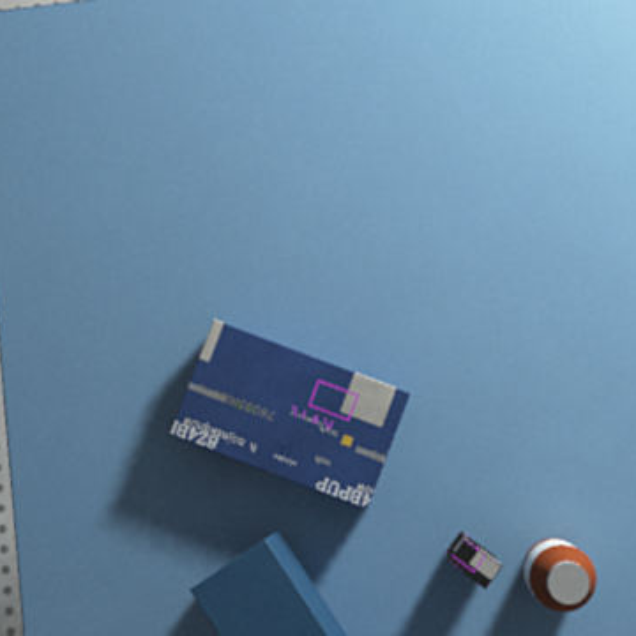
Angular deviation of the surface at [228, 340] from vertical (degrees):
90
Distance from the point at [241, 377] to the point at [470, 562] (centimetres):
24
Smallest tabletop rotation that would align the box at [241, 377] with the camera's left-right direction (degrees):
21
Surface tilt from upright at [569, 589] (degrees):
90
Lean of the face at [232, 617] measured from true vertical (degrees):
90
